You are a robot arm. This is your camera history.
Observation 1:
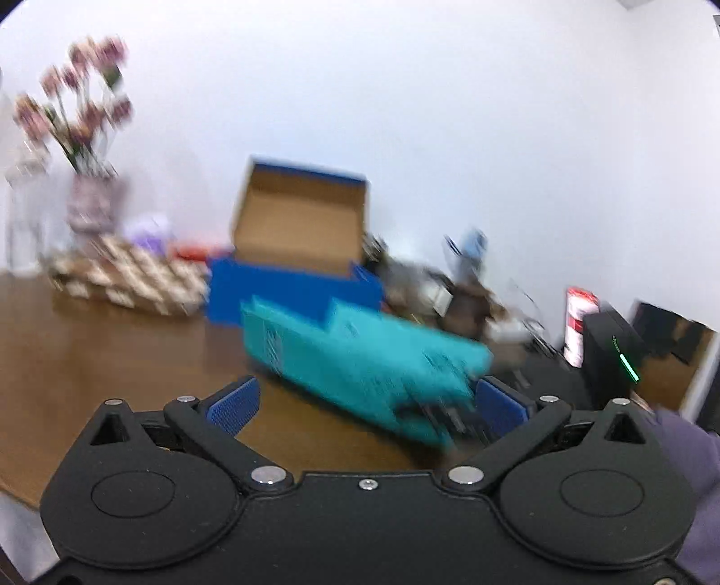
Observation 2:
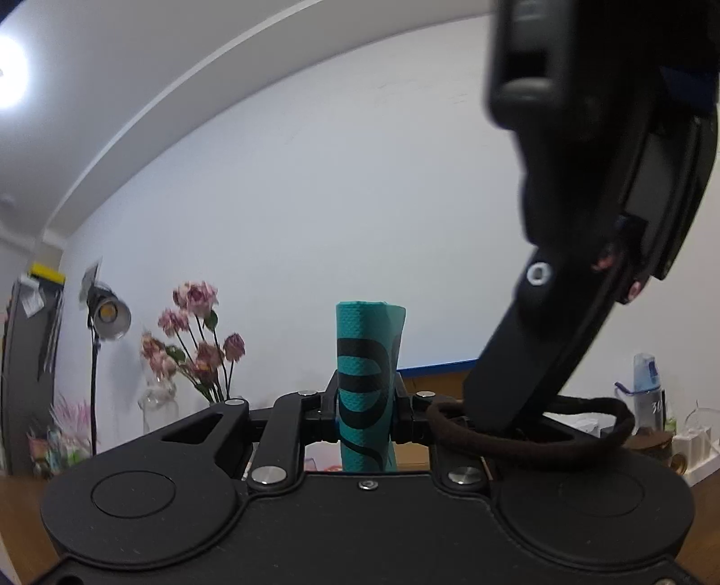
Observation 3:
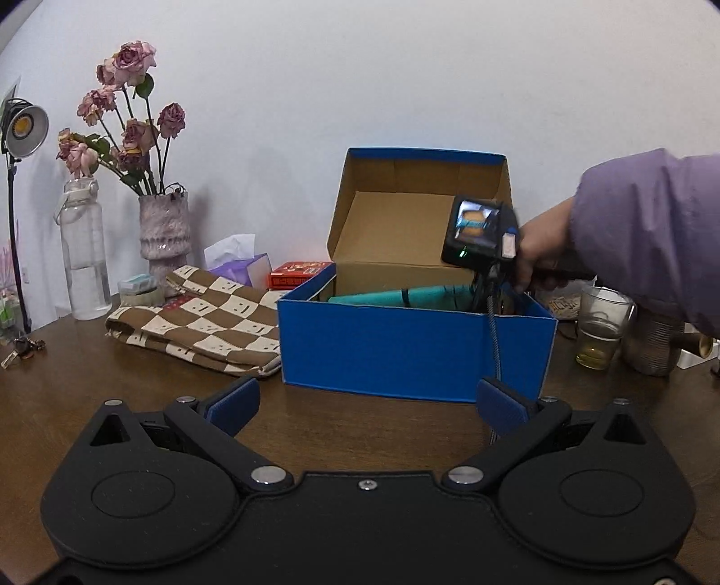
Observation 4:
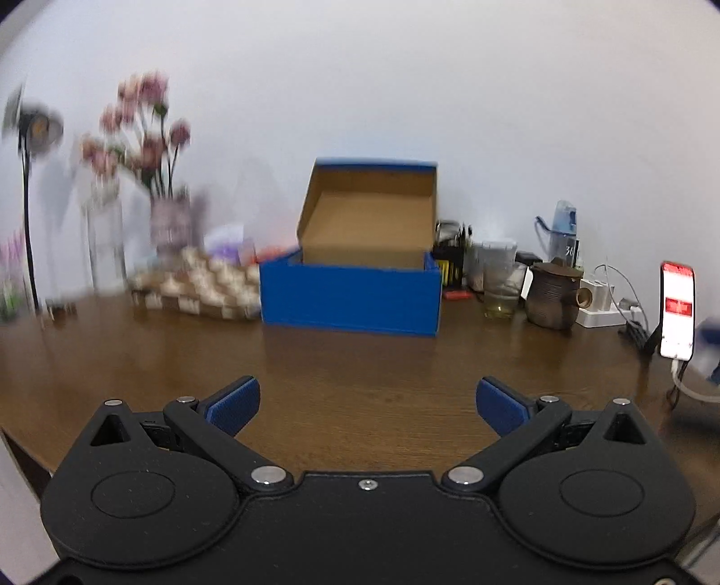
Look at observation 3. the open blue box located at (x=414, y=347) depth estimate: 31.1 cm
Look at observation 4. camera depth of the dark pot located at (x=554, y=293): 53.0 cm
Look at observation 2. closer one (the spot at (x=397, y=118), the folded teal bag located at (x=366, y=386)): the folded teal bag located at (x=366, y=386)
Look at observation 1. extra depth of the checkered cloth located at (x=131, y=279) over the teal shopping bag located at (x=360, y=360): 18.0 cm
